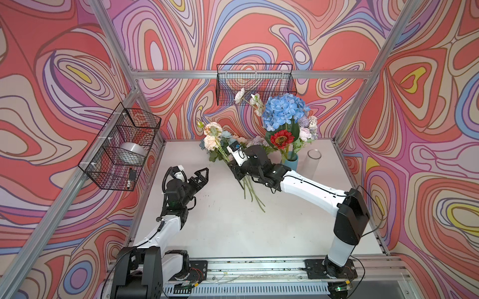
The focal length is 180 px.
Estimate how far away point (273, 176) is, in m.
0.592
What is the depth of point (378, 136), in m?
0.899
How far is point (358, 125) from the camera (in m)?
1.067
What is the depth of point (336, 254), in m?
0.607
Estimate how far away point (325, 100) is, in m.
1.069
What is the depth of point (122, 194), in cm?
86.2
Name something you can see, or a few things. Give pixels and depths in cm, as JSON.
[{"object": "bright blue hydrangea stem", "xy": [281, 109], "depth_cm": 67.3}, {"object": "red gerbera flower stem", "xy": [282, 139], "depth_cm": 76.6}, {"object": "white poppy flower stem", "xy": [254, 101], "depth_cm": 80.6}]
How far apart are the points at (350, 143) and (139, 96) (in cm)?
126.5
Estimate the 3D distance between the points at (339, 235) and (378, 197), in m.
0.568
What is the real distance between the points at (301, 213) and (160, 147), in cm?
98.3
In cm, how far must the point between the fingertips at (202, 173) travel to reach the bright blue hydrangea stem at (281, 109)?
45.5
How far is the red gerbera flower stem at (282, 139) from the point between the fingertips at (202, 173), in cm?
39.4
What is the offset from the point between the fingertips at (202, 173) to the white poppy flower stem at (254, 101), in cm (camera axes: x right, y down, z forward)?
24.1, -32.2, -5.1
